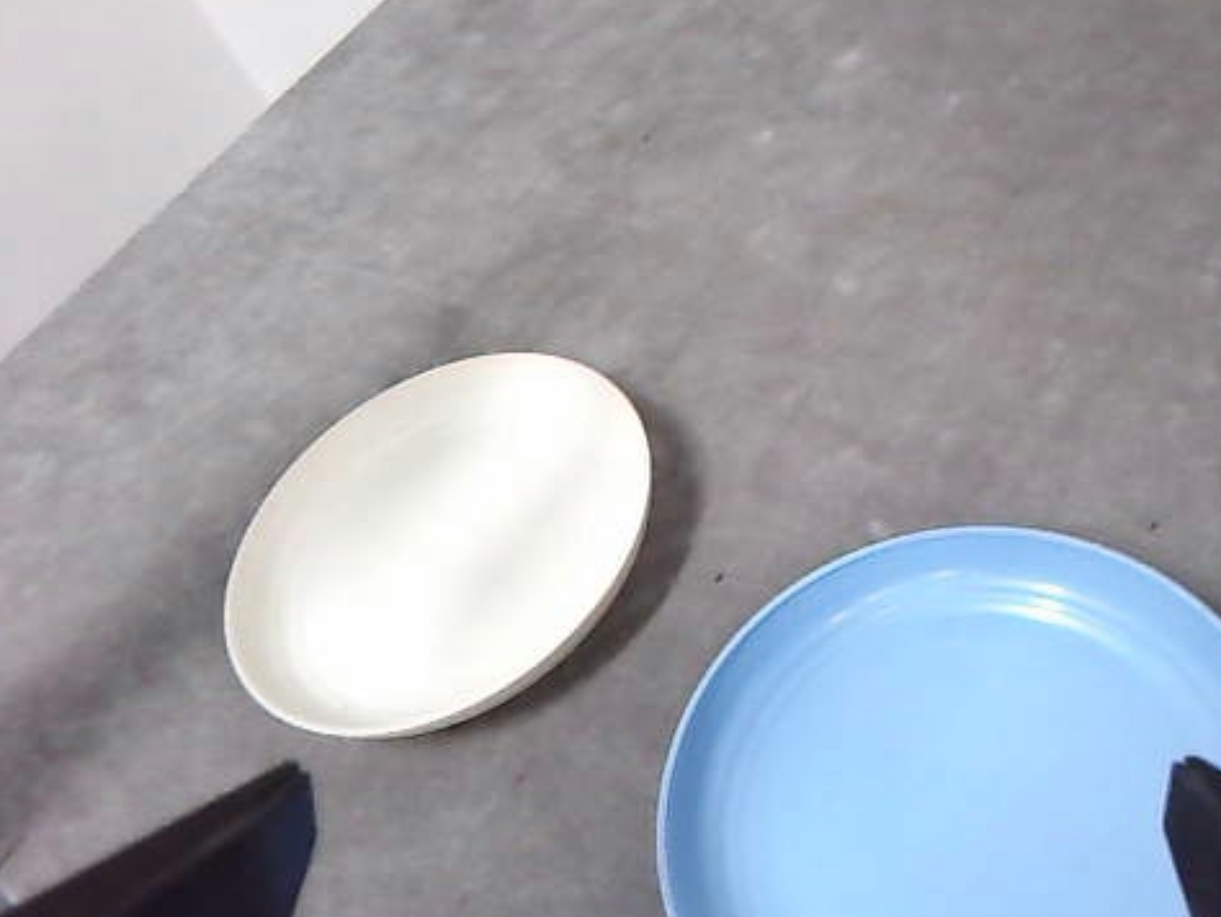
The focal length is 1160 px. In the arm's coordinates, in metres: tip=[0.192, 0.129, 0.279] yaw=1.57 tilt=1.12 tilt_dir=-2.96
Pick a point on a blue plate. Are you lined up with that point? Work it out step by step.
Blue plate: at (928, 915)
Going straight down, the gripper lands: below the picture
Offset right in the picture ≈ -0.028 m
Offset up in the picture ≈ 0.086 m
Picture right, in the arm's axes = (cos(yaw), sin(yaw)) = (cos(1.57), sin(1.57)) = (0.001, 1.000)
Picture up, in the arm's axes = (-sin(yaw), cos(yaw)) = (-1.000, 0.001)
Move = offset right × picture right + offset up × picture up = -0.028 × (0.001, 1.000) + 0.086 × (-1.000, 0.001) = (-0.086, -0.028) m
Goal = tip + move = (0.192, 0.129) + (-0.086, -0.028) = (0.106, 0.101) m
Length of the move = √((-0.086)² + (-0.028)²) = 0.090 m
Lined up (within 0.02 m)? 0.090 ≥ 0.02, so no
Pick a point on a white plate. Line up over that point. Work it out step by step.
White plate: at (446, 542)
Going straight down, the gripper lands: below the picture
Offset right in the picture ≈ -0.225 m
Offset up in the picture ≈ 0.276 m
Picture right, in the arm's axes = (cos(yaw), sin(yaw)) = (cos(1.57), sin(1.57)) = (0.001, 1.000)
Picture up, in the arm's axes = (-sin(yaw), cos(yaw)) = (-1.000, 0.001)
Move = offset right × picture right + offset up × picture up = -0.225 × (0.001, 1.000) + 0.276 × (-1.000, 0.001) = (-0.276, -0.225) m
Goal = tip + move = (0.192, 0.129) + (-0.276, -0.225) = (-0.084, -0.096) m
Length of the move = √((-0.276)² + (-0.225)²) = 0.356 m
Lined up to begin with (within 0.02 m)? 0.356 ≥ 0.02, so no
